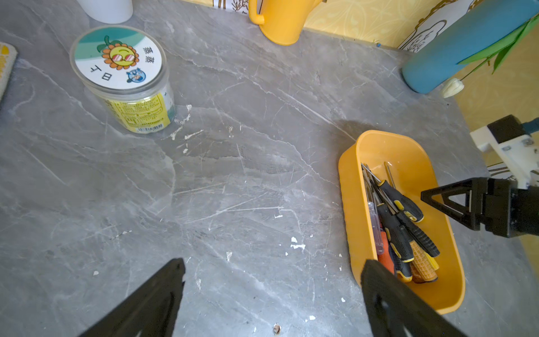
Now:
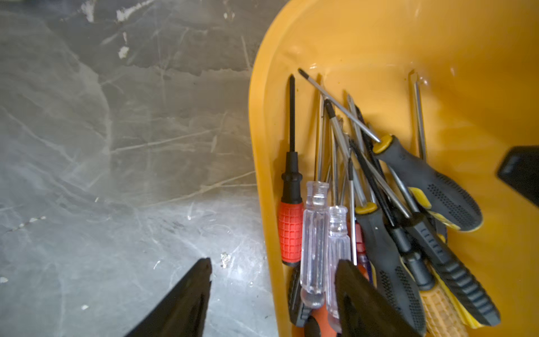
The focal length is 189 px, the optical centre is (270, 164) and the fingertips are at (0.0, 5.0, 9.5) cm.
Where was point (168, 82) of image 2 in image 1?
[204, 162]
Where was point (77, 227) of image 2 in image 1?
[147, 236]
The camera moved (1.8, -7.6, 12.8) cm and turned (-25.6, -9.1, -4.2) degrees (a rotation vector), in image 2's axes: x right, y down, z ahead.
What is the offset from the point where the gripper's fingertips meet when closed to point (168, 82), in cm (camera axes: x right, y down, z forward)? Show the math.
Match in image 1: (204, 162)
Lens distortion: small
With the camera's turn undone = (204, 162) rotated by (25.6, 9.1, 4.2) degrees = (235, 69)
Disparity in x = 235 - 168 = 67 px
Pixels from centre = 235 - 270 = -35 px
Depth = (focal length * move right - pixels from centre * move ahead) / disparity = (189 * 1.8 - (-35) * 12.8) / 67 = (340.2 - (-448)) / 67 = 788.2 / 67 = 11.8 cm
Right of the camera ≈ -6.4 cm
Down from the camera ≈ -4.8 cm
Offset = (right, down, depth) - fingertips = (-6.4, -4.8, 11.8) - (0.0, 5.0, 9.5) = (-6.4, -9.8, 2.3) cm
If I closed now, would that point be between the fingertips? no
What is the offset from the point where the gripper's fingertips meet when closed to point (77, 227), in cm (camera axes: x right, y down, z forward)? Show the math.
Match in image 1: (147, 236)
Lens distortion: small
With the camera's turn undone = (147, 236) rotated by (25.6, 9.1, 4.2) degrees = (190, 139)
Disparity in x = 190 - 77 = 113 px
Pixels from centre = 190 - 270 = -80 px
Depth = (focal length * move right - pixels from centre * move ahead) / disparity = (189 * 1.8 - (-80) * 12.8) / 113 = (340.2 - (-1024)) / 113 = 1364.2 / 113 = 12.1 cm
Right of the camera ≈ -12.4 cm
Down from the camera ≈ 3.8 cm
Offset = (right, down, depth) - fingertips = (-12.4, 3.8, 12.1) - (0.0, 5.0, 9.5) = (-12.4, -1.2, 2.6) cm
If I closed now, would that point be between the fingertips? no
